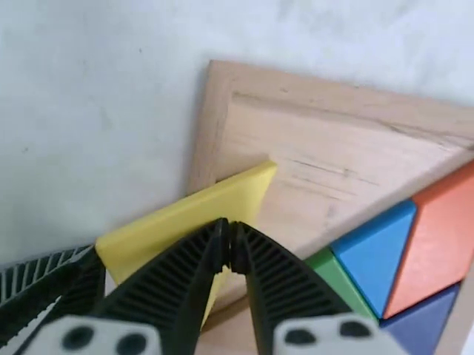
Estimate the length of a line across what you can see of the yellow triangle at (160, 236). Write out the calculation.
Real span ≈ 6.3 cm
Opposite edges: (103, 262), (267, 189)
Span in the image = sqrt((267 - 103)^2 + (262 - 189)^2) = 180 px
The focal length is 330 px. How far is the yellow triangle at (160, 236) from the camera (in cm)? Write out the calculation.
Depth = focal length * real span / span in the image = 330 * 6.3 / 180 = 11.6 cm
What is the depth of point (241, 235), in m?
0.111
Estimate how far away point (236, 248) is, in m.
0.111
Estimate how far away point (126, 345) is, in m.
0.068
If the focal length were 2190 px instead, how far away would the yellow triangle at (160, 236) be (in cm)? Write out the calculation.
Depth = focal length * real span / span in the image = 2190 * 6.3 / 180 = 76.7 cm
